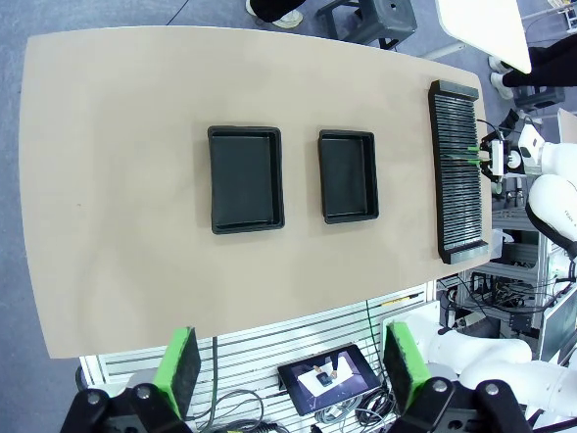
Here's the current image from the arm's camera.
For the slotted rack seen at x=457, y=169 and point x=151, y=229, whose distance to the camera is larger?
The slotted rack seen at x=457, y=169 is further.

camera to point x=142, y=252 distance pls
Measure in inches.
23.0 in or so.

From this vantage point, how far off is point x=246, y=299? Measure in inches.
Its depth is about 26.4 in.

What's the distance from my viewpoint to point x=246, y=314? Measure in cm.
Point x=246, y=314 sits about 67.0 cm away.

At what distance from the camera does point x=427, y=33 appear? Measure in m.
Approximately 2.039 m.

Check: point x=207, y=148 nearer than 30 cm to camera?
No.

